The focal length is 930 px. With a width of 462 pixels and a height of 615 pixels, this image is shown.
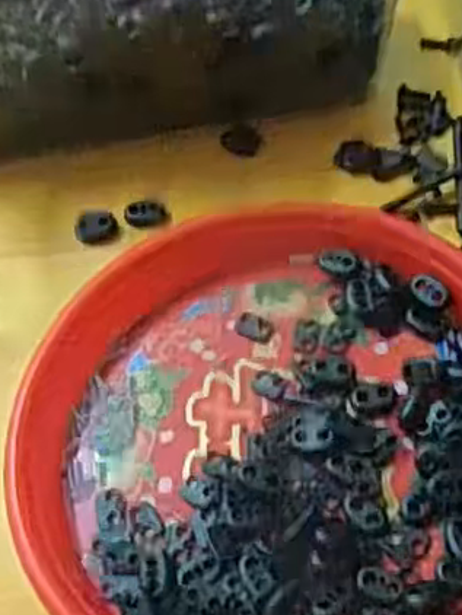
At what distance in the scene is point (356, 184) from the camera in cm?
49.5

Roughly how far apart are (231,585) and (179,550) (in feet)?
0.091

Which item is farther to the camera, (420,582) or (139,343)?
(139,343)

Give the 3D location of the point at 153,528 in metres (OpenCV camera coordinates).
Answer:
(-0.034, 0.096, 0.401)

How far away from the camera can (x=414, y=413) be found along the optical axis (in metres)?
0.415

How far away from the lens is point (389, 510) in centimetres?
39.2

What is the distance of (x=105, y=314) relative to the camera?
1.458 ft

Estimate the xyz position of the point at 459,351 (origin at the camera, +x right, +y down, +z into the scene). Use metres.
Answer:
(0.106, 0.021, 0.423)

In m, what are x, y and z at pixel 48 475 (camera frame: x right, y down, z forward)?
(-0.081, 0.076, 0.417)

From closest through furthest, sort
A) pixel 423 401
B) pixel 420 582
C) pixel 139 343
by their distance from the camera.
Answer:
pixel 420 582 < pixel 423 401 < pixel 139 343

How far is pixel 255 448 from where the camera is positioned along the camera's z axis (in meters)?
0.419

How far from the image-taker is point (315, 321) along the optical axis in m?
0.451

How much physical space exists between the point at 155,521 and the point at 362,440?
9.8cm

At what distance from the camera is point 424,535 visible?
38.4cm

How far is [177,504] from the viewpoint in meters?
0.406

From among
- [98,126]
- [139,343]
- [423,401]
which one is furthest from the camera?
[98,126]

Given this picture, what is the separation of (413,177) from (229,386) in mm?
155

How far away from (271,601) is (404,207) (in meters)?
0.218

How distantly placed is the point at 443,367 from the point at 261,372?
8.5 cm

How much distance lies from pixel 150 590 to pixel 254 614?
0.147 feet

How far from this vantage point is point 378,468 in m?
0.402

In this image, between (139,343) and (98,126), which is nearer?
(139,343)

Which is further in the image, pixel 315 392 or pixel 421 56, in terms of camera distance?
pixel 421 56
